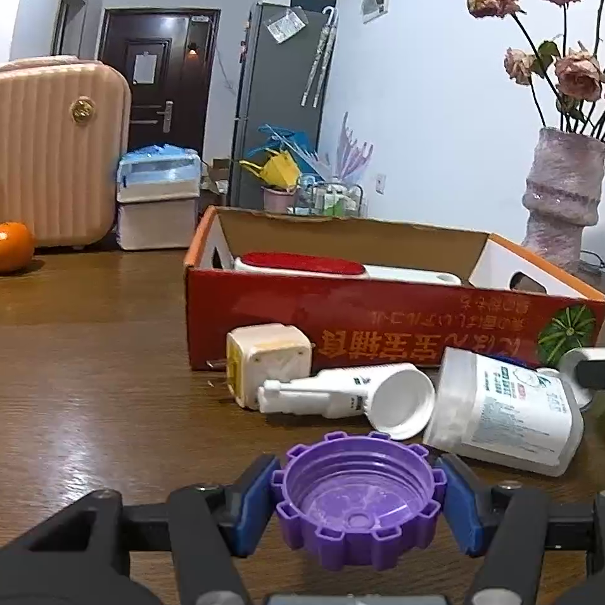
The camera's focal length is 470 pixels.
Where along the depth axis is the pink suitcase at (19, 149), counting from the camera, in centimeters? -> ~41.4 cm
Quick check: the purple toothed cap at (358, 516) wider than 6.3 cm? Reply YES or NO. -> NO
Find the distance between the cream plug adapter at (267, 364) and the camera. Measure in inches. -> ~10.2 in
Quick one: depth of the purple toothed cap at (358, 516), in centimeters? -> ~13.0 cm
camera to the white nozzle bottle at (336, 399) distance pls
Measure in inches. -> ~10.2 in
